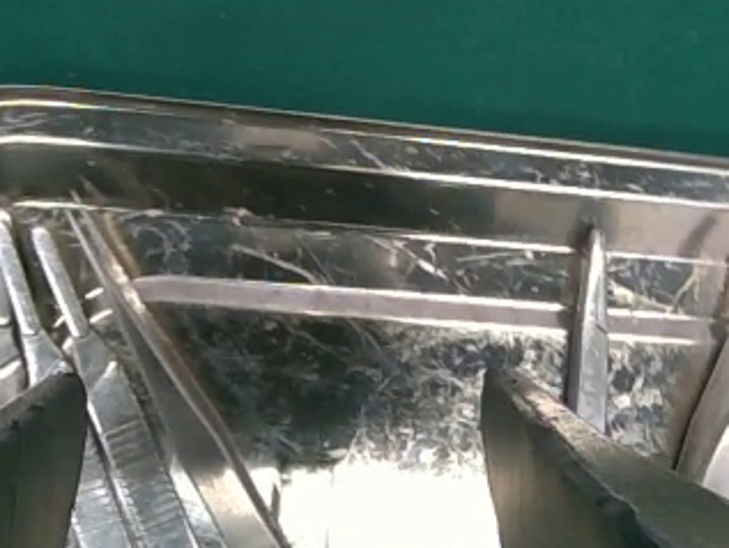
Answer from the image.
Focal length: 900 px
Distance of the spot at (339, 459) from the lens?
190mm

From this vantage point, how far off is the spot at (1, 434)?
113mm

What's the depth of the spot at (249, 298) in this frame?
183mm

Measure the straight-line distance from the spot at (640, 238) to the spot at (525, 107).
38mm

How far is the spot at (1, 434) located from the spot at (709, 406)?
150mm

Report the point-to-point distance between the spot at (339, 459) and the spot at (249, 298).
39mm

